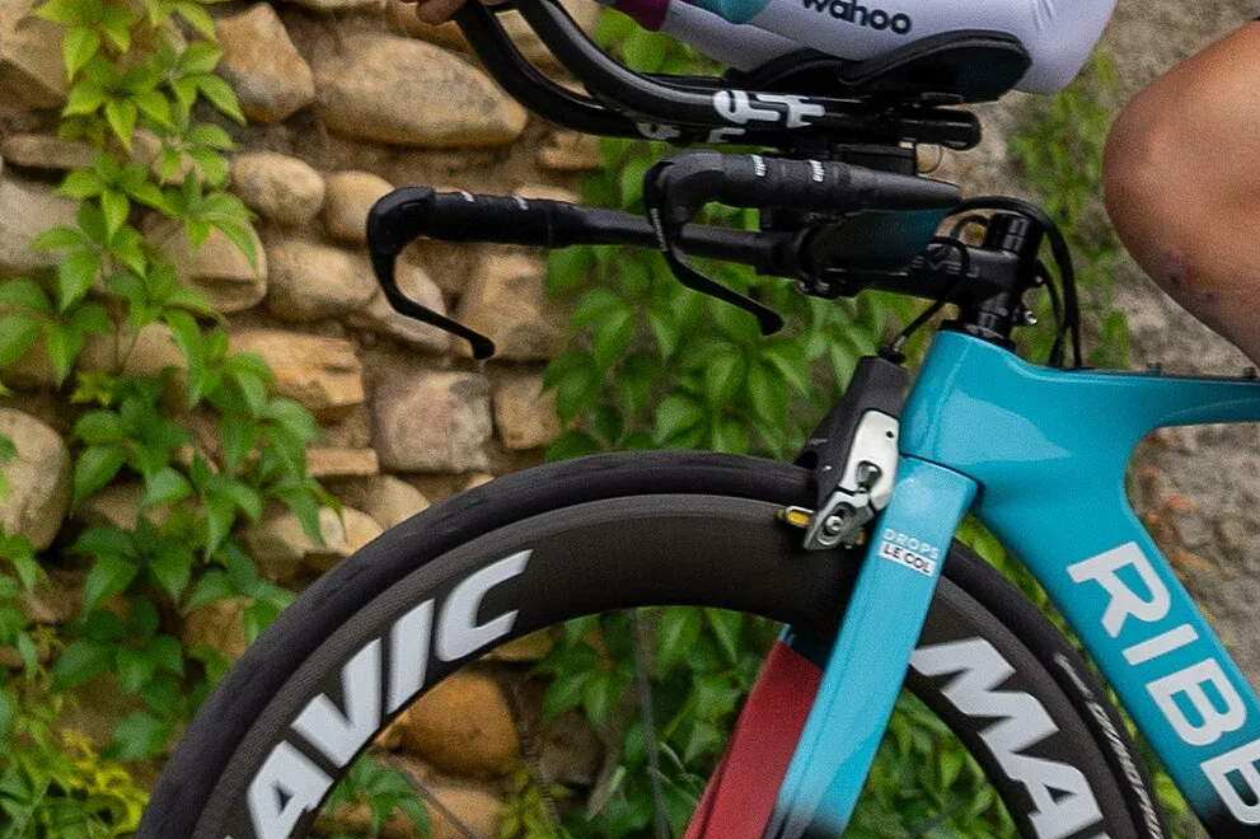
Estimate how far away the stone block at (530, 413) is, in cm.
868.0
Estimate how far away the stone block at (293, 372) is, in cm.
850.0
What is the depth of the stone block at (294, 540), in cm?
835.9
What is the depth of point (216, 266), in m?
8.32
